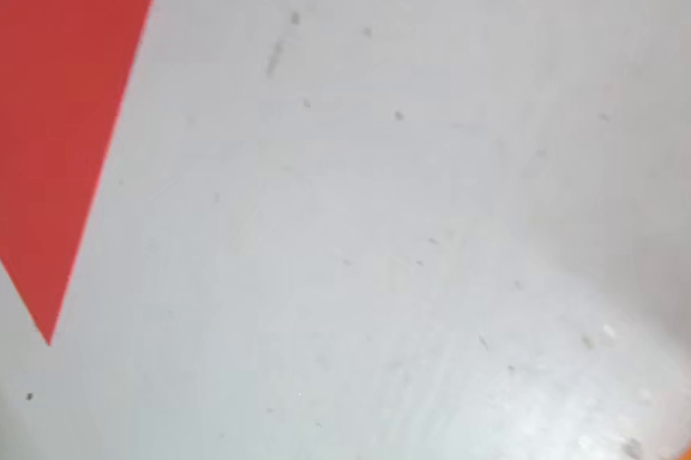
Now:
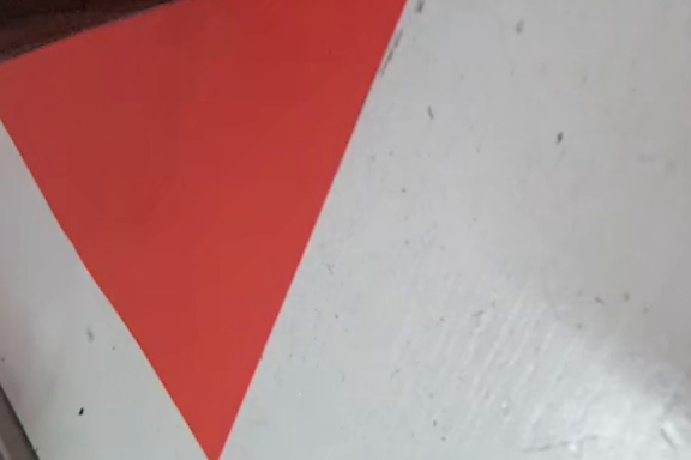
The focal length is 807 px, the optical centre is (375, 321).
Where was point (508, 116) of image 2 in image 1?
[361, 102]
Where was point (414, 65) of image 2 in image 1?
[292, 66]
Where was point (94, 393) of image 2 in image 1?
[39, 377]
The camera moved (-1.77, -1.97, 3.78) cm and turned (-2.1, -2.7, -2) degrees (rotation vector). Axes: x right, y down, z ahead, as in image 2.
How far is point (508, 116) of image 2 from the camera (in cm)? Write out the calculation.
In image 1: (361, 102)
Lens distortion: small, but non-square pixels can throw off triangulation
Estimated depth ≈ 15.4 cm
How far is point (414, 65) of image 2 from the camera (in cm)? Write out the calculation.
In image 1: (292, 66)
Lens distortion: small, but non-square pixels can throw off triangulation
Estimated depth ≈ 17.0 cm
